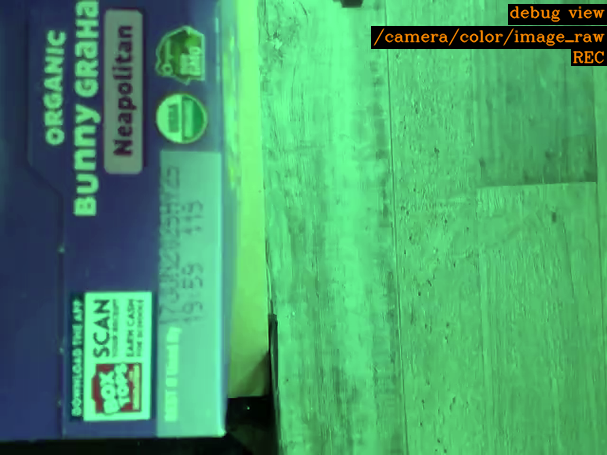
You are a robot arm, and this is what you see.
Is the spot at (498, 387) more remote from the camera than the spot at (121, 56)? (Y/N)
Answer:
Y
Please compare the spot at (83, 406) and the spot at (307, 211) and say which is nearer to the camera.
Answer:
the spot at (83, 406)
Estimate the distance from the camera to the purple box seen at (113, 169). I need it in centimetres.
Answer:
11.1 cm
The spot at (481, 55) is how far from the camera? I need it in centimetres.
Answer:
39.3 cm
